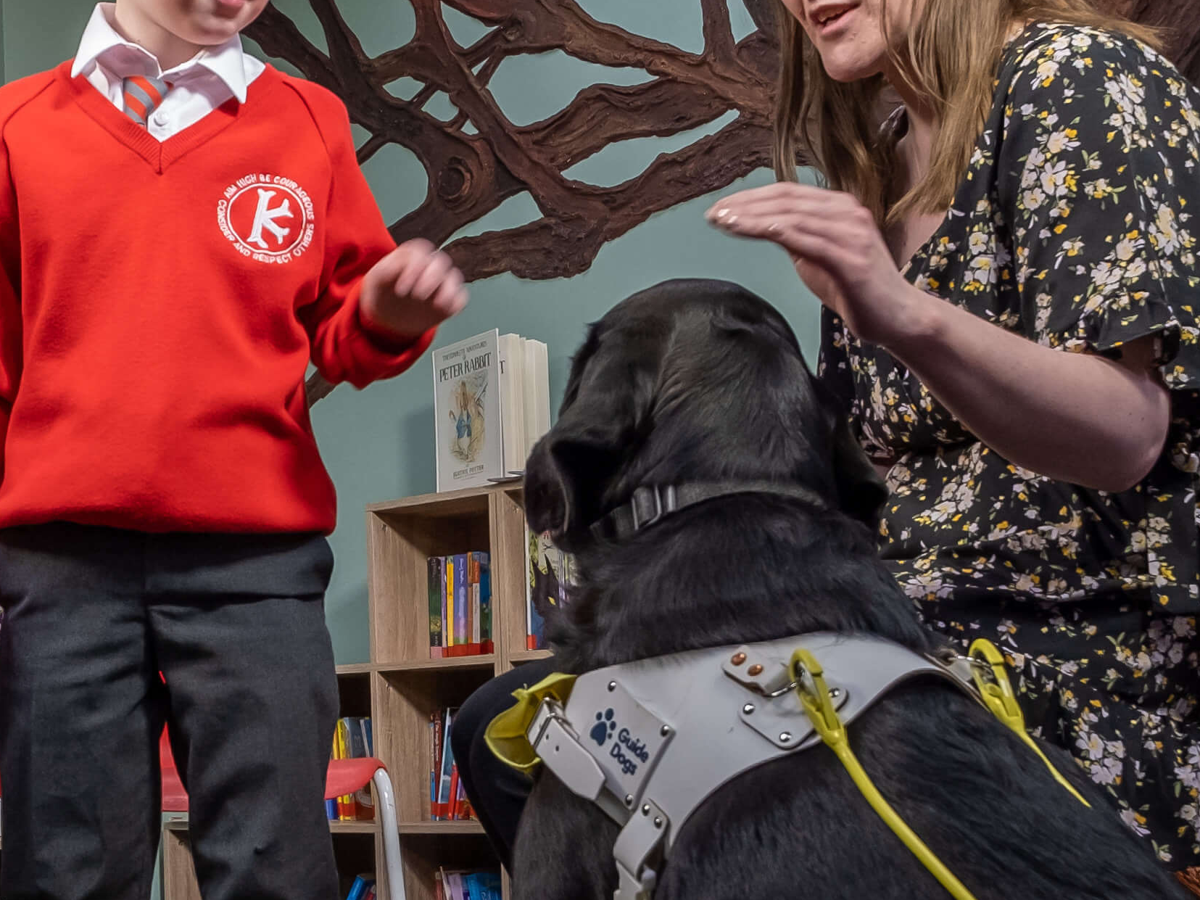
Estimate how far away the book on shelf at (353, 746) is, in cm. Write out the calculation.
Endpoints: (347, 716), (347, 818)
Real size: about 26.6 cm
Apparent size = 818 - 716 = 102 px
Focal length: about 1620 px
Depth = focal length * real size / apparent size = 1620 * 26.6 / 102 = 422.5 cm
